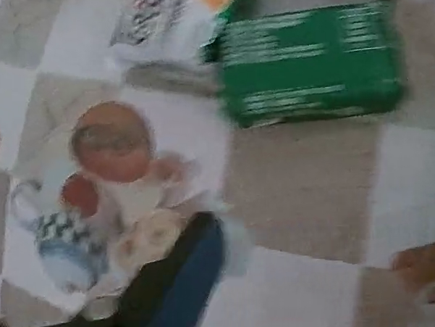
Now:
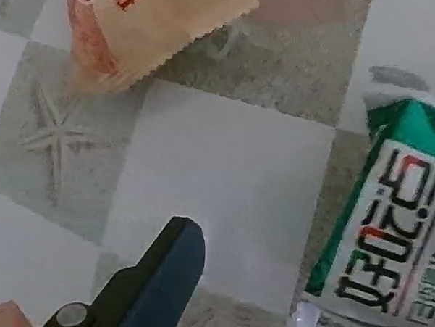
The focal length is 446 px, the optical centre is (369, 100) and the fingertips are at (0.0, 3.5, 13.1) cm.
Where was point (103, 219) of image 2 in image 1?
[41, 56]
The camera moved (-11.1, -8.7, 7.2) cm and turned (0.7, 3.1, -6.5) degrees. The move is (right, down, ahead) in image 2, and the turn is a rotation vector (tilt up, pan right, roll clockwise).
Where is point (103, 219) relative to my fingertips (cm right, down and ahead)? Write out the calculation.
In image 1: (41, 56)
Lens distortion: too large to triangulate
Estimated depth ≈ 12.7 cm
Right of the camera ≈ -9.0 cm
Down from the camera ≈ 4.0 cm
Offset = (right, down, depth) − fingertips = (-9.0, 4.0, 12.7) − (0.0, 3.5, 13.1) = (-9.0, 0.5, -0.4) cm
Between the fingers? no
